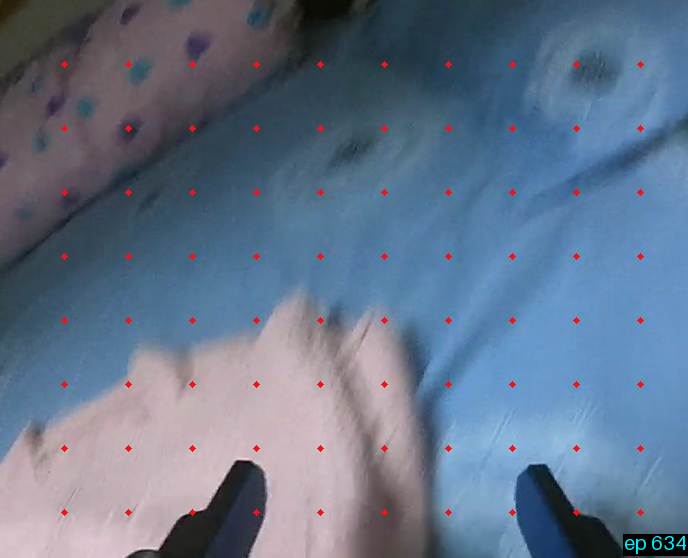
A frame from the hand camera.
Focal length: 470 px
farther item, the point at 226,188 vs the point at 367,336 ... The point at 226,188
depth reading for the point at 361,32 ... 0.71 metres
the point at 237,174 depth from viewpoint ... 0.54 metres
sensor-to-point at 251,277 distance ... 0.36 metres
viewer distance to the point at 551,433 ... 0.17 metres
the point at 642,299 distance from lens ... 0.19 metres
